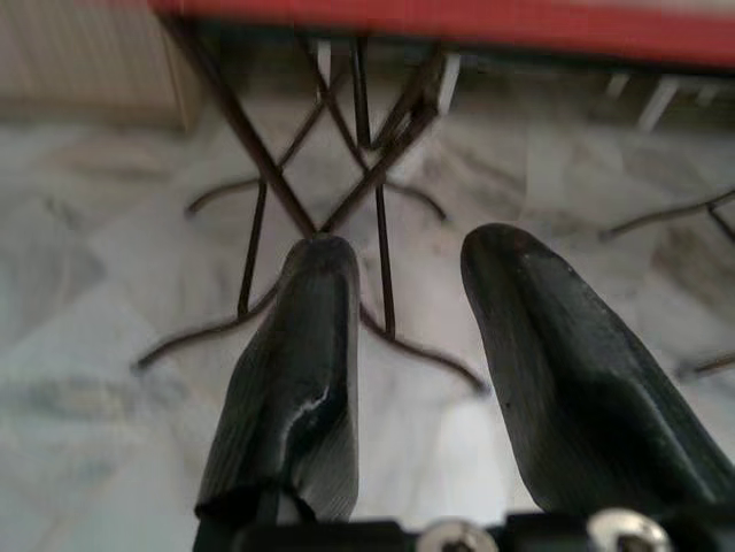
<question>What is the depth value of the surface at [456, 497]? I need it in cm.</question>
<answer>74.7cm</answer>
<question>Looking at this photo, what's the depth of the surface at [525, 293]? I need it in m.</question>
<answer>0.072m</answer>
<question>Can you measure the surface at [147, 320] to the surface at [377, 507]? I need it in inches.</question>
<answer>21.3in</answer>
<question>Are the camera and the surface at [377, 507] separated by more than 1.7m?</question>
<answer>No</answer>
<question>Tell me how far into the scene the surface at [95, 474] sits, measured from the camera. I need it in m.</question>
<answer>0.718m</answer>
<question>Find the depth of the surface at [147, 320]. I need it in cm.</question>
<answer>88.3cm</answer>
